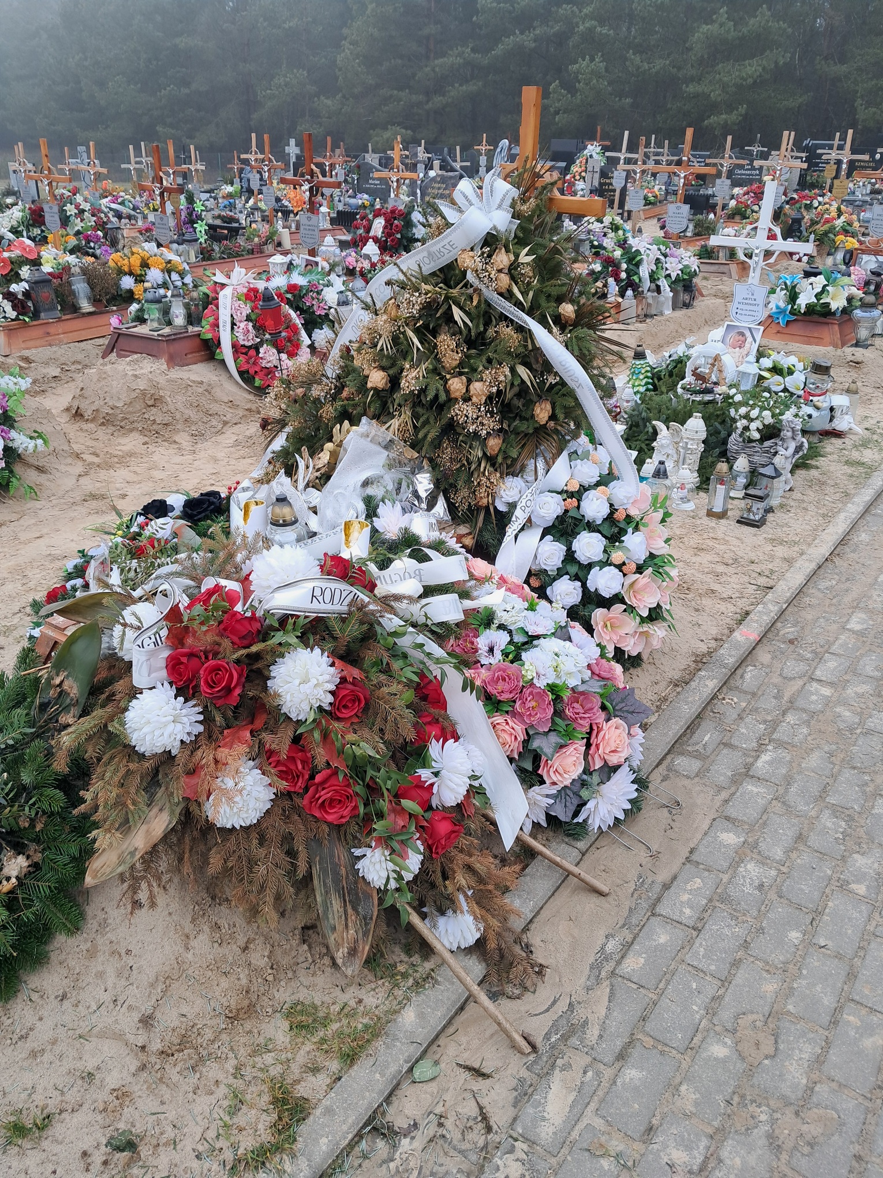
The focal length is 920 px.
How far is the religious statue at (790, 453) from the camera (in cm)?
436.1
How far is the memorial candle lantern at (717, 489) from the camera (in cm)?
413.5
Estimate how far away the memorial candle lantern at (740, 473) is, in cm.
438.1
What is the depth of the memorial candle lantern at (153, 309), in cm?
676.0
